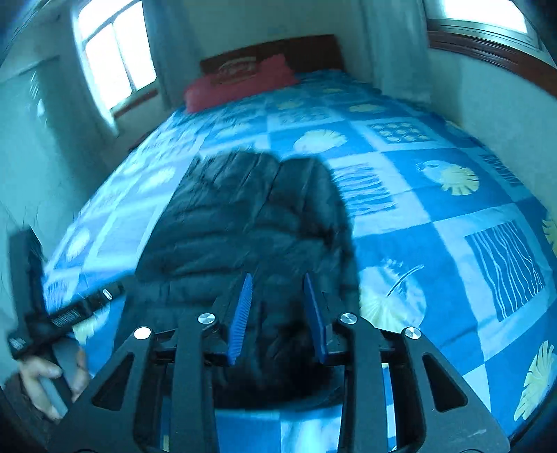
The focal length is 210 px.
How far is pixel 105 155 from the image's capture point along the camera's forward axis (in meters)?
1.80

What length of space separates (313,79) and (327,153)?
45.70 inches

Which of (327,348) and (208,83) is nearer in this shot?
(327,348)

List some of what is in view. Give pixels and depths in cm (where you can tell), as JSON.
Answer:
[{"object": "jacket", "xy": [243, 222]}, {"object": "pillow", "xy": [240, 86], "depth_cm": 117.9}]

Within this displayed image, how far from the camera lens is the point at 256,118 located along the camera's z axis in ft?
2.50

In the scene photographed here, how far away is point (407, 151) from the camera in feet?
1.35

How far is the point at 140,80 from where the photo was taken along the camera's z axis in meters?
1.44

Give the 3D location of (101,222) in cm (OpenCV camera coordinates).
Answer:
(-55.1, -1.2, 49.2)

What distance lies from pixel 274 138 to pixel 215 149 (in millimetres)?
190

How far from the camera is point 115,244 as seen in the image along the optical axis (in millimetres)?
400

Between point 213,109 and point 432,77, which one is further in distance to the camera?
point 213,109

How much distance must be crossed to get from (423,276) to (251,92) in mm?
1373

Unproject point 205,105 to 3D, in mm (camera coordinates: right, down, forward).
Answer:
(-505, -813, 1218)

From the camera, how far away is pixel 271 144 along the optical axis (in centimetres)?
55.2

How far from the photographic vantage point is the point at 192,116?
3.811ft

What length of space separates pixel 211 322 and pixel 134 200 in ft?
2.03

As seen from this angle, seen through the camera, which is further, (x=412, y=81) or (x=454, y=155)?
(x=412, y=81)

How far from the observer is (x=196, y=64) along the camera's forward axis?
4.265 feet
